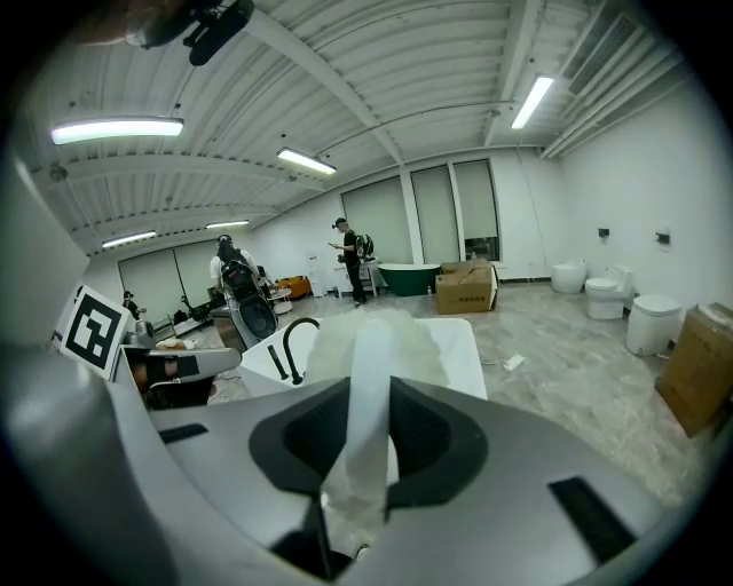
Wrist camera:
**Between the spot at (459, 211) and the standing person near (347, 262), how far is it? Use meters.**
~2.44 m

